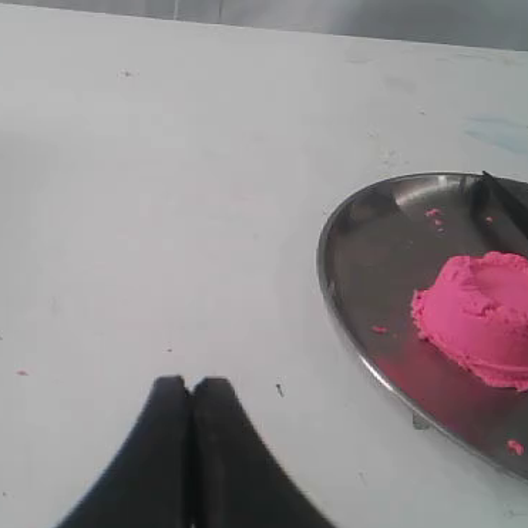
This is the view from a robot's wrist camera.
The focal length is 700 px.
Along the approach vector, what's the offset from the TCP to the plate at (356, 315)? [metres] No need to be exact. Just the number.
0.23

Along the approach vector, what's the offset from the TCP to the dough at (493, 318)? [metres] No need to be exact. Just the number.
0.20

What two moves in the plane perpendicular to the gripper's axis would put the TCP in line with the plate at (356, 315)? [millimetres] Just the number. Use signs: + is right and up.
89, -94

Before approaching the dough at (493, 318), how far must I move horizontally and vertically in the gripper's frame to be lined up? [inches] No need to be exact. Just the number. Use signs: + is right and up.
6, -3

